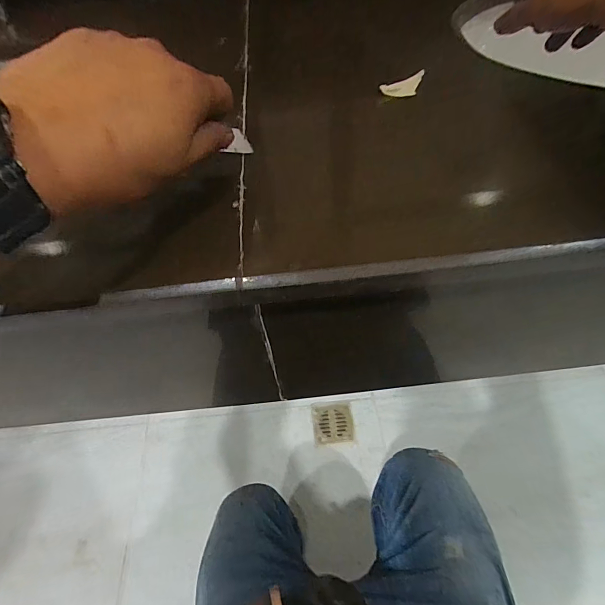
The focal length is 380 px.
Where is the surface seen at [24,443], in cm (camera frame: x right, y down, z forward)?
(-73.6, 37.3, 99.9)

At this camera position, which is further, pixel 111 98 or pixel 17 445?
pixel 17 445

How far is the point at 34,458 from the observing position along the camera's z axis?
3.227 ft

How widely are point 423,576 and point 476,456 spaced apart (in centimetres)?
52.1

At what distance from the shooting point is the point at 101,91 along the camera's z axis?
0.17 m

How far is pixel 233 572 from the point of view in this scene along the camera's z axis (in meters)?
0.55

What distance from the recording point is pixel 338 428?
0.98 m

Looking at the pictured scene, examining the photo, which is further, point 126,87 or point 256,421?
point 256,421

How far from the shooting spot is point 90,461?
974mm

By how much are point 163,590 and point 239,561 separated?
0.40m

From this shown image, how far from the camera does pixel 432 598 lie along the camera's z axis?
457 mm

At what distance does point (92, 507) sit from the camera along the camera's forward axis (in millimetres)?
921

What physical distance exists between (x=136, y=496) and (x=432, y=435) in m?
0.75

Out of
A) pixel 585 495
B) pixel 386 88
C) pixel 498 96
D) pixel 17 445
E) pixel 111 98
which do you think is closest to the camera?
pixel 111 98

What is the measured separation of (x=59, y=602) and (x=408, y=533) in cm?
81.0

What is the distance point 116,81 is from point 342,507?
90.2cm

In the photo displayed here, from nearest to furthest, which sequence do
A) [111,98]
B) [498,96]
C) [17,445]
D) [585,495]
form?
[111,98] < [498,96] < [585,495] < [17,445]

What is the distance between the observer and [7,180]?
5.38 inches

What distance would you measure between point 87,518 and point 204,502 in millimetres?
288

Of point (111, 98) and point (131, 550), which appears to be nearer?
point (111, 98)

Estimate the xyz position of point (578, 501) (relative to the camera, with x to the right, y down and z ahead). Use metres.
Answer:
(0.631, 0.454, 0.861)

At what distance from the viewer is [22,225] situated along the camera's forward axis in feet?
0.51

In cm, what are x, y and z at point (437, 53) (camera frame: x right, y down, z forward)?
(15.5, -28.4, 43.1)
